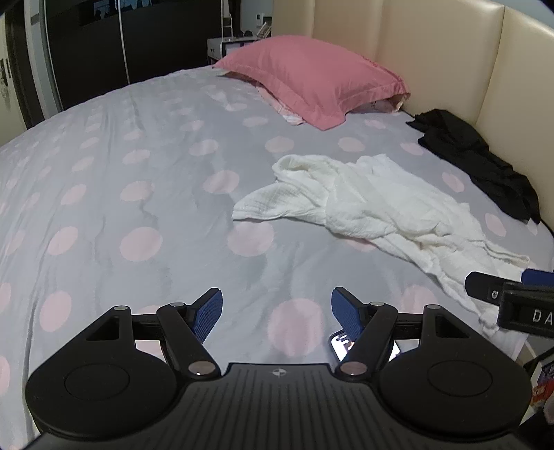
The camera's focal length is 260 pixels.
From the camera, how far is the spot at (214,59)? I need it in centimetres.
About 158.1 cm
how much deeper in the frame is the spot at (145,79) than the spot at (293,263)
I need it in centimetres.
About 141.0 cm
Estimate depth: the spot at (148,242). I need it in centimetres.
About 35.2 cm
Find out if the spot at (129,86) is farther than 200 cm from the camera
No
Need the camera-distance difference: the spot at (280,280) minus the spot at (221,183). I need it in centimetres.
About -13.3 cm
